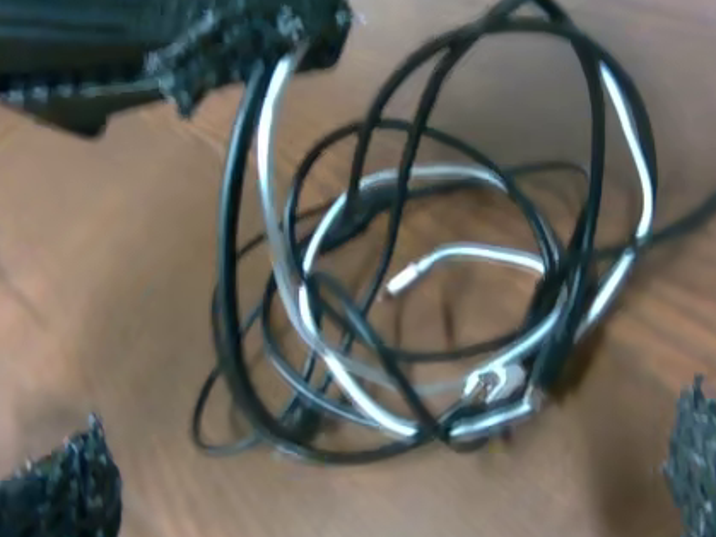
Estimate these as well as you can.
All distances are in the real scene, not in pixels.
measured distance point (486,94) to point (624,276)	0.167 m
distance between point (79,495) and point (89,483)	0.003 m
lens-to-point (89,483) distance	0.090 m
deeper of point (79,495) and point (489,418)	point (489,418)
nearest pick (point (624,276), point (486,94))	point (624,276)
